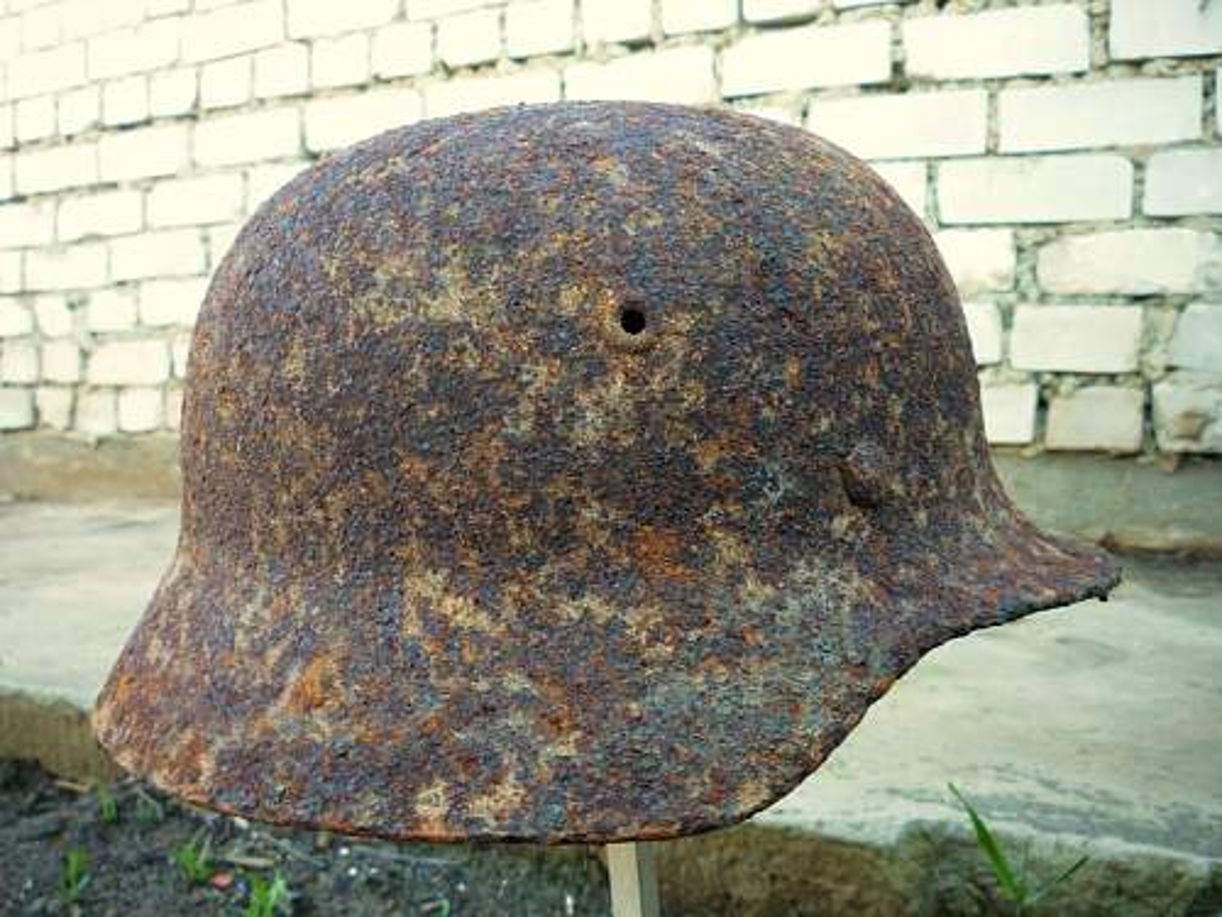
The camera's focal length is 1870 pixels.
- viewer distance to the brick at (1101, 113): 2.24 m
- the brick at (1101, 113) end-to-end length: 0.24 m
